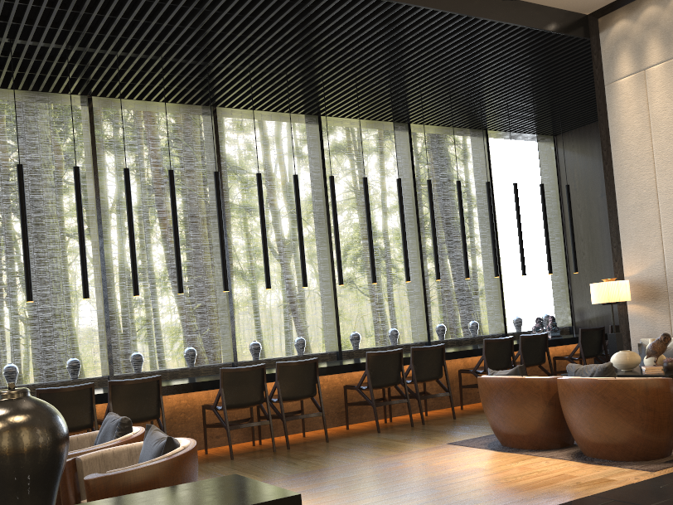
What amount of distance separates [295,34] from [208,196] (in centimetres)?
258

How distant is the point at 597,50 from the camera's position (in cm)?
796

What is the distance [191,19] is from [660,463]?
5.23 meters

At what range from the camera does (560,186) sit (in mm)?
12217

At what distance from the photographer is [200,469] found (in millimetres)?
6105

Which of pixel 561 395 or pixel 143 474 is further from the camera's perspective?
pixel 561 395

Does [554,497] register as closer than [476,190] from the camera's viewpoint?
Yes

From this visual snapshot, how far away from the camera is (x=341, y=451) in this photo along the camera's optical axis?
6417 mm

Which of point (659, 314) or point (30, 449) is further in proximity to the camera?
point (659, 314)

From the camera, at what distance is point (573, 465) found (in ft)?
16.5

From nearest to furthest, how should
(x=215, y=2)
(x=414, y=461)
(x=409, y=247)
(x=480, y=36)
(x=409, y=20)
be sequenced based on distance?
1. (x=414, y=461)
2. (x=215, y=2)
3. (x=409, y=20)
4. (x=480, y=36)
5. (x=409, y=247)

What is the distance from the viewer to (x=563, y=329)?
1194 centimetres

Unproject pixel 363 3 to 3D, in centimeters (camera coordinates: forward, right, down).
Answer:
(675, 24, -222)

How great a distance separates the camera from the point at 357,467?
18.5ft

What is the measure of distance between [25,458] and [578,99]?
9.70 metres

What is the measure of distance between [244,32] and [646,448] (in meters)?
5.07

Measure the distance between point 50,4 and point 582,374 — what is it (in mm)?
5211

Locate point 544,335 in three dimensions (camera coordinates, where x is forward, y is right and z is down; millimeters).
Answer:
(8785, 2500, 997)

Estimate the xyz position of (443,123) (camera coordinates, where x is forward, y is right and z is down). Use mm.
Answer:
(10903, 1566, -1867)

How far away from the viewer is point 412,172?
1064 centimetres

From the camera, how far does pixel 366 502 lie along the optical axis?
447cm

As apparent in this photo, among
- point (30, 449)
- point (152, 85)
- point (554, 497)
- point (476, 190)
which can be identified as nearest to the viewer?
point (30, 449)

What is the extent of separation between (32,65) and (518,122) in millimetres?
6802
